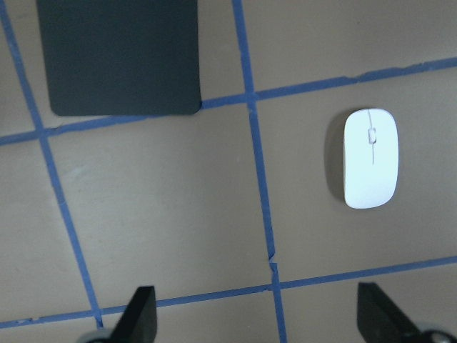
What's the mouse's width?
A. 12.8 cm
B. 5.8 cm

B.

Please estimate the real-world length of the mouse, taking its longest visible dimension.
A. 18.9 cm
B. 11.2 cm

B.

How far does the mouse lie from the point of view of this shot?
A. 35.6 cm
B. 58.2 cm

A.

